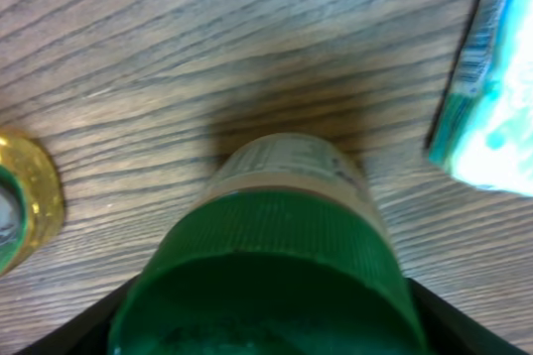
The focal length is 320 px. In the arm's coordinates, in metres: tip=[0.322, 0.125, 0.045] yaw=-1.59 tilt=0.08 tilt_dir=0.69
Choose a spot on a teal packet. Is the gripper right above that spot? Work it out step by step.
Teal packet: pixel (518, 140)
Spot straight below the gripper: (289, 210)
Offset right in the image ≈ 0.072 m
Offset up in the image ≈ 0.041 m
Image right, in the arm's axes = (cos(yaw), sin(yaw)) = (cos(-1.59), sin(-1.59)) = (-0.019, -1.000)
Image up, in the arm's axes = (-sin(yaw), cos(yaw)) = (1.000, -0.019)
Move = offset right × image right + offset up × image up = 0.072 × (-0.019, -1.000) + 0.041 × (1.000, -0.019) = (0.040, -0.073) m
Target = tip + move = (0.322, 0.125) + (0.040, -0.073) = (0.362, 0.052) m
Distance to move = √(0.040² + (-0.073)²) = 0.083 m
Lined up (within 0.02 m)? 0.083 ≥ 0.02, so no
